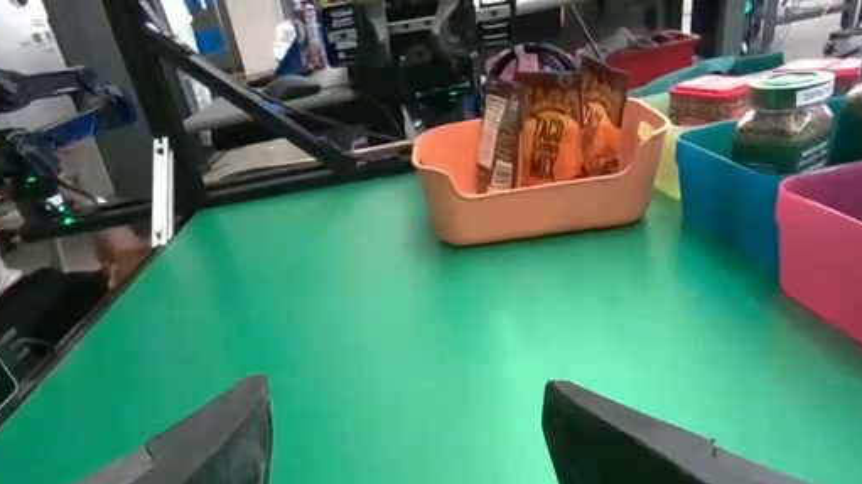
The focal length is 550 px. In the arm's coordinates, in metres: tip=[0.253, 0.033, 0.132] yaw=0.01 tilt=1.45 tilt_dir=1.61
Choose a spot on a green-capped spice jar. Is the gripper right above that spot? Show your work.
Green-capped spice jar: at (783, 134)
Spot straight below the gripper: below the image
Offset right in the image: about 0.266 m
Offset up in the image: about 0.289 m
Image right, in the arm's axes = (cos(yaw), sin(yaw)) = (cos(0.01), sin(0.01)) = (1.000, 0.010)
Image up, in the arm's axes = (-sin(yaw), cos(yaw)) = (-0.010, 1.000)
Move = offset right * image right + offset up * image up = 0.266 * (1.000, 0.010) + 0.289 * (-0.010, 1.000) = (0.263, 0.292) m
Goal = tip + move = (0.253, 0.033) + (0.263, 0.292) = (0.516, 0.325) m
Length of the move = sqrt(0.263^2 + 0.292^2) = 0.393 m
Lined up (within 0.02 m)? 0.393 >= 0.02, so no
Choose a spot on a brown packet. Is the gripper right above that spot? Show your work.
Brown packet: at (550, 135)
Spot straight below the gripper: below the image
Offset right in the image: about 0.145 m
Offset up in the image: about 0.405 m
Image right, in the arm's axes = (cos(yaw), sin(yaw)) = (cos(0.01), sin(0.01)) = (1.000, 0.010)
Image up, in the arm's axes = (-sin(yaw), cos(yaw)) = (-0.010, 1.000)
Move = offset right * image right + offset up * image up = 0.145 * (1.000, 0.010) + 0.405 * (-0.010, 1.000) = (0.141, 0.406) m
Goal = tip + move = (0.253, 0.033) + (0.141, 0.406) = (0.394, 0.439) m
Length of the move = sqrt(0.141^2 + 0.406^2) = 0.430 m
Lined up (within 0.02 m)? 0.430 >= 0.02, so no
